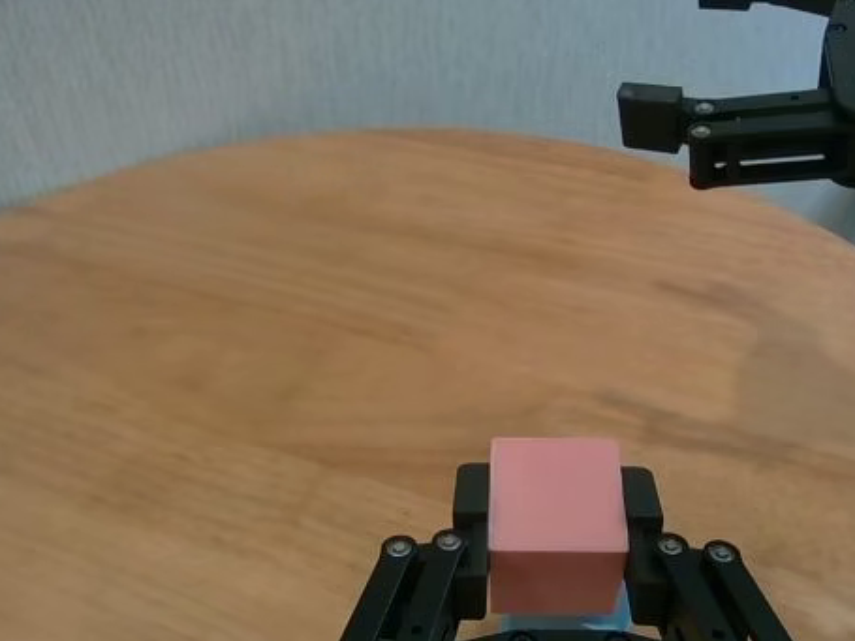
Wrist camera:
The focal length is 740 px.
<question>How wide is the pink block at (557,504) from the gripper's point of view in millimeters? Tell me briefly.</question>
<answer>Looks like 30 mm.</answer>
